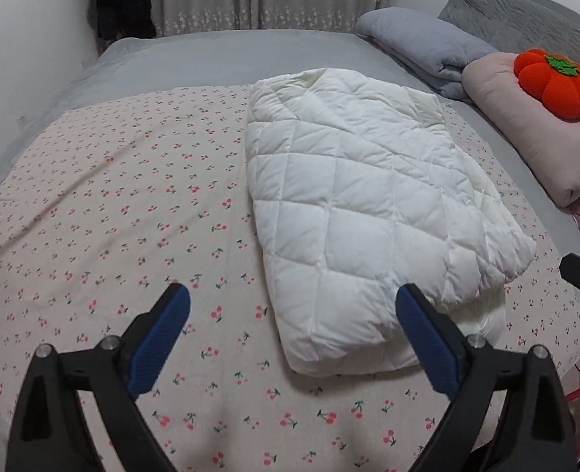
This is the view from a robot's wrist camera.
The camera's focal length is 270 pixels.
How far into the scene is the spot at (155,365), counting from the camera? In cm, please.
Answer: 8
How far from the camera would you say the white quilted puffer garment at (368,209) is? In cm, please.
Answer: 19
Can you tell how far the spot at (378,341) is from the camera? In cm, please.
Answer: 17
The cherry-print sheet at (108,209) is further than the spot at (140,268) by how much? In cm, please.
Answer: 4
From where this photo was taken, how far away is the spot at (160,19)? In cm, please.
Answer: 153
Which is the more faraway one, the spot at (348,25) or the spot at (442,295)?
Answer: spot at (348,25)
